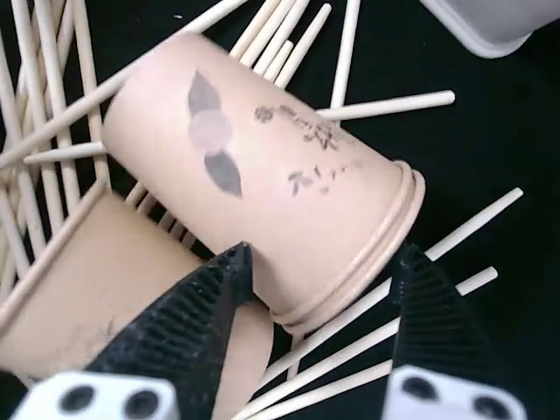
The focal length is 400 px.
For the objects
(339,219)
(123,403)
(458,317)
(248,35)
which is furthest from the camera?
(248,35)

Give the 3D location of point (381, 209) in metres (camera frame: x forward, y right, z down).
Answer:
(0.127, 0.034, 0.002)

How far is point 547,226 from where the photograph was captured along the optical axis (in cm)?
19.2

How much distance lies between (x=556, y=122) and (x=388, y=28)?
0.301 feet

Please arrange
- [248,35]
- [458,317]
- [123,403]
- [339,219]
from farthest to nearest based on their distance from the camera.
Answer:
1. [248,35]
2. [339,219]
3. [458,317]
4. [123,403]

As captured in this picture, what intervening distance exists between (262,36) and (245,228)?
95mm

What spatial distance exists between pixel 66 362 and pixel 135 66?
0.408 feet

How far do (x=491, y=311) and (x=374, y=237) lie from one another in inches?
4.35

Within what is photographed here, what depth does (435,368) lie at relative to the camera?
8.0 cm

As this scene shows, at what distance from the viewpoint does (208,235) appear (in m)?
0.151

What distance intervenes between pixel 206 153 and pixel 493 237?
0.469ft

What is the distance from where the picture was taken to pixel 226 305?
111 mm

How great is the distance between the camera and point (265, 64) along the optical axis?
0.182m

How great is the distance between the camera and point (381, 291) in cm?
19.1

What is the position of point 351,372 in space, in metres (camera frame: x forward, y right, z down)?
(0.197, 0.038, 0.083)

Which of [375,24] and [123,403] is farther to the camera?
[375,24]

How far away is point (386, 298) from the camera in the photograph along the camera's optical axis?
0.195 metres

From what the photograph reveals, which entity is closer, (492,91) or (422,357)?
(422,357)

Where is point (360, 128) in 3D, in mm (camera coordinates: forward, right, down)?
(187, 40, -36)

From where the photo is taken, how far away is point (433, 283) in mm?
109

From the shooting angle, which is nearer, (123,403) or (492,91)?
(123,403)

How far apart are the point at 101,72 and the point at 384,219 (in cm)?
14.3

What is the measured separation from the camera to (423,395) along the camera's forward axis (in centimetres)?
7.5
